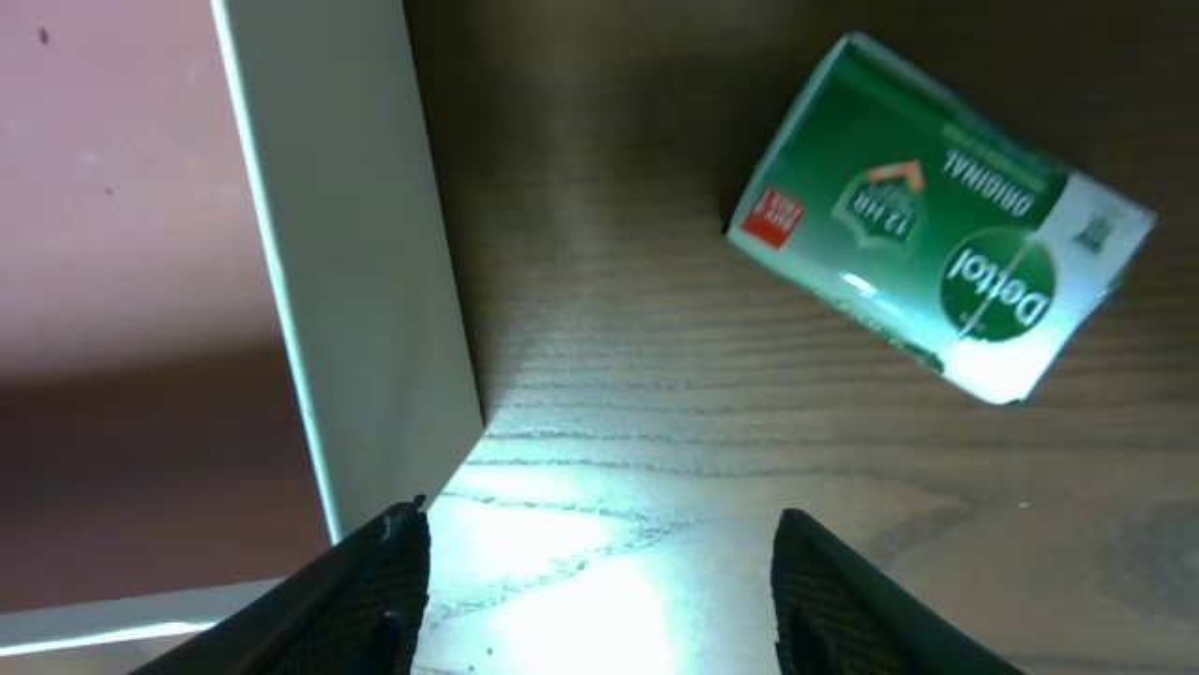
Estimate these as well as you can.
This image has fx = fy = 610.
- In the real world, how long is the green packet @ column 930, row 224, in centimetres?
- 8.4 centimetres.
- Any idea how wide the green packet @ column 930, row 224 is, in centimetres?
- 5.4 centimetres.
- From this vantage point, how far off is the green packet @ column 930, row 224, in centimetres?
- 14.2 centimetres.
